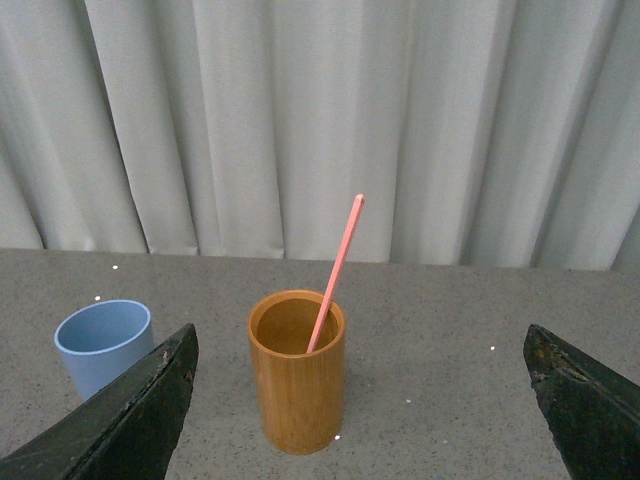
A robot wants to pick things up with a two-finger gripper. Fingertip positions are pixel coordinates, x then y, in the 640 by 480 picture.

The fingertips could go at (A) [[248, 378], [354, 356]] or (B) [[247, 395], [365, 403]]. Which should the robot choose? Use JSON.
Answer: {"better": "A", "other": "slips"}

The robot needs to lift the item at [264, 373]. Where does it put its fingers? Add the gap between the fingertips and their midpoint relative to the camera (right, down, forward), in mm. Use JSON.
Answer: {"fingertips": [[246, 360], [350, 337]], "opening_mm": 90, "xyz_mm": [-17, 87, 332]}

